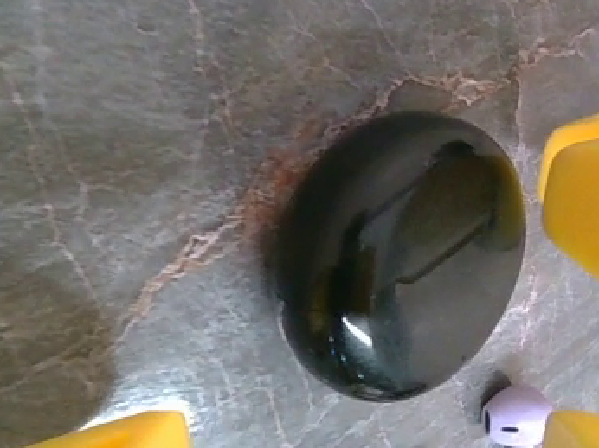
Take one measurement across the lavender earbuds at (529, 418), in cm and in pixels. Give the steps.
Real span ~ 1.6 cm
Edge pixels: (497, 444), (549, 403)
Span in the image = sqrt((549 - 497)**2 + (444 - 403)**2) = 66 px
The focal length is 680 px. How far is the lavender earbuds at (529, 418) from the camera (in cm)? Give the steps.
Distance = focal length * real span / span in the image = 680 * 1.6 / 66 = 16.5 cm
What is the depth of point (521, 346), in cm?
17.1
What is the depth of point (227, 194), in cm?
10.2
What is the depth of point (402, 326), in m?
0.105
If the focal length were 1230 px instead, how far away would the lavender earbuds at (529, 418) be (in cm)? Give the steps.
Distance = focal length * real span / span in the image = 1230 * 1.6 / 66 = 29.8 cm
